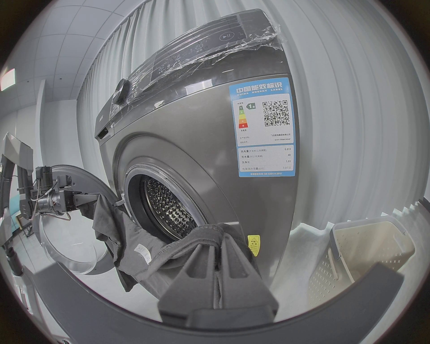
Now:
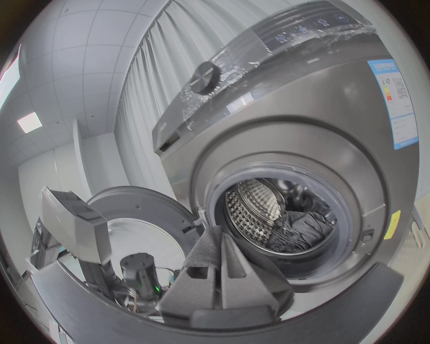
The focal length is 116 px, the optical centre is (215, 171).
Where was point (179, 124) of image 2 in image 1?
[107, 122]
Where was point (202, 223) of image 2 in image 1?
[123, 204]
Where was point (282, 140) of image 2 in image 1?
[154, 150]
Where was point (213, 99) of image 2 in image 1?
[122, 110]
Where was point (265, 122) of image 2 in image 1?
[145, 135]
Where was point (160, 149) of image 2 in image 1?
[98, 136]
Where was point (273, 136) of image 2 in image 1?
[150, 146]
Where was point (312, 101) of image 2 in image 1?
[167, 125]
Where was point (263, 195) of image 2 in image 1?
hidden
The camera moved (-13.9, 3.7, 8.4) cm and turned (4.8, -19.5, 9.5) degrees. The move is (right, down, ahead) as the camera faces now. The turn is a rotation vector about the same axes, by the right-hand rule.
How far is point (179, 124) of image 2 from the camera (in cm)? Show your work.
Same point in image 1: (107, 122)
Lens distortion: too large to triangulate
Depth by eye ≈ 24.4 cm
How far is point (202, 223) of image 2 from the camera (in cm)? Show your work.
Same point in image 1: (123, 204)
Lens distortion: too large to triangulate
Depth by eye ≈ 34.3 cm
